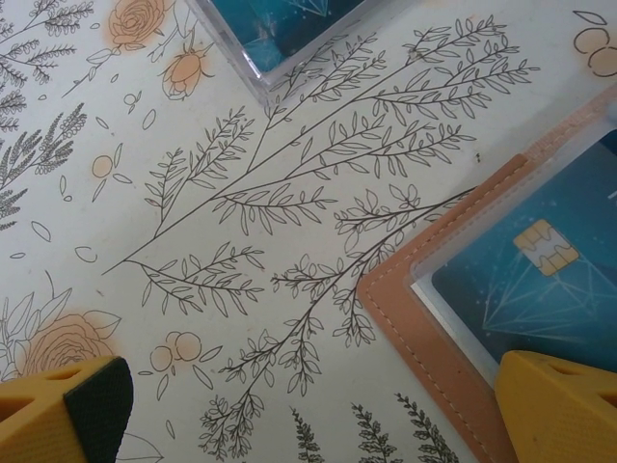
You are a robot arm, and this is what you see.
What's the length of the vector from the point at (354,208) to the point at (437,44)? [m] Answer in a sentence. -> Measured point to point, the point at (354,208) and the point at (437,44) are 0.059 meters apart.
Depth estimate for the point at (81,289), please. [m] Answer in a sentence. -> The point at (81,289) sits 0.137 meters from the camera.
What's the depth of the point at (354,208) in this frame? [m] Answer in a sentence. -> The picture puts the point at (354,208) at a depth of 0.117 meters.
